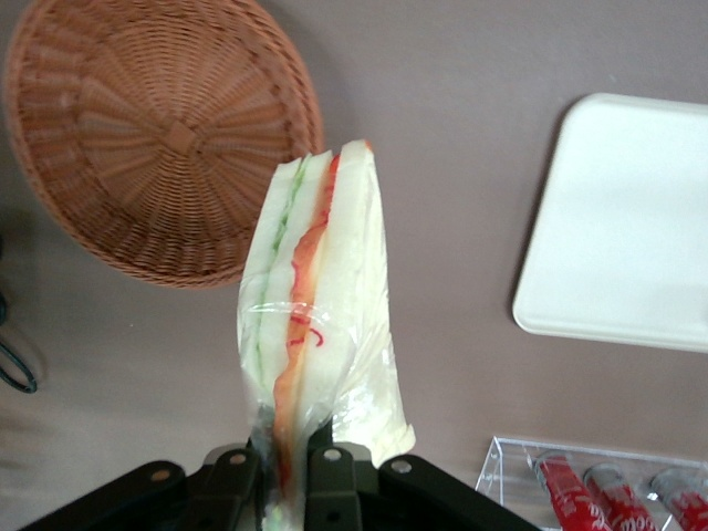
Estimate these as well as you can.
What distance separates the spot at pixel x=97, y=388 from the camera? Measure in m. No need to be exact.

0.58 m.

I need to know if the spot at pixel x=585, y=172 is closer than 0.28 m to the camera.

No.

How far is the basket seen at x=155, y=122 from where the picture was taken? Measure in m. No need to be exact. (Use None if it's out of view.)

0.43 m.

Find the sandwich and give the pixel. (Use None if it's out of view.)

x=321, y=311

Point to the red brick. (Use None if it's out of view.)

None

Quick one: depth of the tray seen at x=618, y=221? Measure in m. No need to be exact. (Use None if it's out of view.)

0.47 m.

